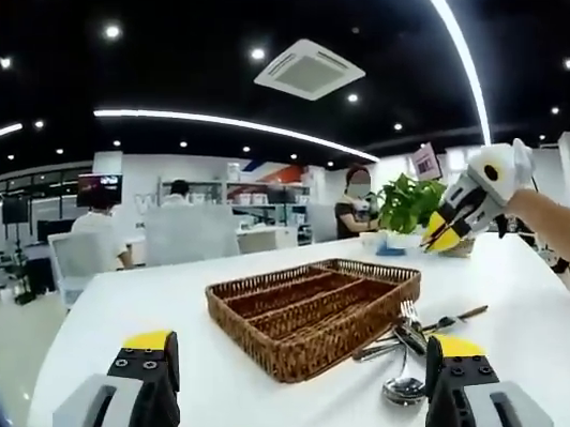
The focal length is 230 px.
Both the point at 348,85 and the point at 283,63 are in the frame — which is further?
the point at 348,85

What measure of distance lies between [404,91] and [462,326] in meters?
3.278

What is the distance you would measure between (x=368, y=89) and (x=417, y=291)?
3018 mm

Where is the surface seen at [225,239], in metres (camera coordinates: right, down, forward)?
(-0.292, 0.123, 1.075)

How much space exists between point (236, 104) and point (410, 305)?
10.818 ft

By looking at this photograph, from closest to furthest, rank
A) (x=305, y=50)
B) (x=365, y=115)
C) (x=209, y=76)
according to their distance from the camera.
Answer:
(x=305, y=50)
(x=209, y=76)
(x=365, y=115)

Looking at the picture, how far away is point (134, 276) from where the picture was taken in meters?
0.622

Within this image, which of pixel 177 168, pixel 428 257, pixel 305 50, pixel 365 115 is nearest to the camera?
pixel 428 257

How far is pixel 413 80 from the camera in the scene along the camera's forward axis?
7.257ft

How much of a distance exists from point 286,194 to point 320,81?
250.7 centimetres

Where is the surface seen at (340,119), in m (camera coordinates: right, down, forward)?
(0.911, -1.621, 3.545)

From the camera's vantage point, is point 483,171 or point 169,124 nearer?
point 483,171

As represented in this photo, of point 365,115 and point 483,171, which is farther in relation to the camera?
point 365,115

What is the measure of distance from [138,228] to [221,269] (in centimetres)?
359.9

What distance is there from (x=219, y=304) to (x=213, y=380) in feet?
0.421

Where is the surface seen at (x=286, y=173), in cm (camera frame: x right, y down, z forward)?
(3.1, -92.2, 522.5)

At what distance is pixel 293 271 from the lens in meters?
0.502

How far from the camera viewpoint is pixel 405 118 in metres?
3.266

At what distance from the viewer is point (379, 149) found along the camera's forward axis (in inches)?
182.37

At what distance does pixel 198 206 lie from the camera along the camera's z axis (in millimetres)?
1061

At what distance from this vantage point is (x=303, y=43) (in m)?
1.624

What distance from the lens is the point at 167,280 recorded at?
0.591 meters

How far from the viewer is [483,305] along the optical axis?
25.7 cm
